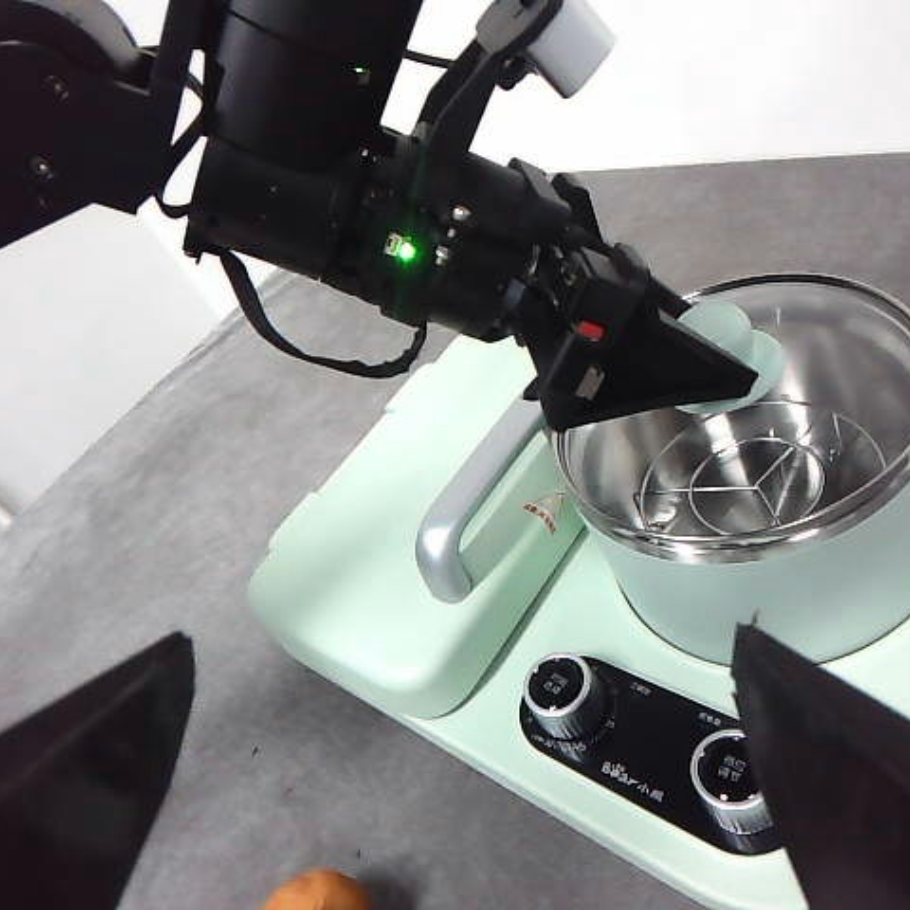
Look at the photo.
Q: If the lid were knocked straight sideways toward the closer of the photo's left and right edges, which edge would it head for, right or left?
A: right
Q: Which way would a fan aimed from the lid at the knob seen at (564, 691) push the air, right or left as seen by the camera?
A: left
Q: From the wrist camera's view, which side of the knob faces away from the gripper: left or right?
A: right
